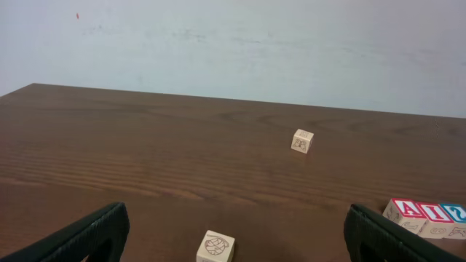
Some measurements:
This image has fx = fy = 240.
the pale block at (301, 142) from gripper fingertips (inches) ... 14
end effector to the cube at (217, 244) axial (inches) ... 4
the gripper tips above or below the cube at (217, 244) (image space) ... above
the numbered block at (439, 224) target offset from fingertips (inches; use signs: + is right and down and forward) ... (10, 6, 5)
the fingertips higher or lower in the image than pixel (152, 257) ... higher
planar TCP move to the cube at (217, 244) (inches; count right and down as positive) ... (-1, 5)
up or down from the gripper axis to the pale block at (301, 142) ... down
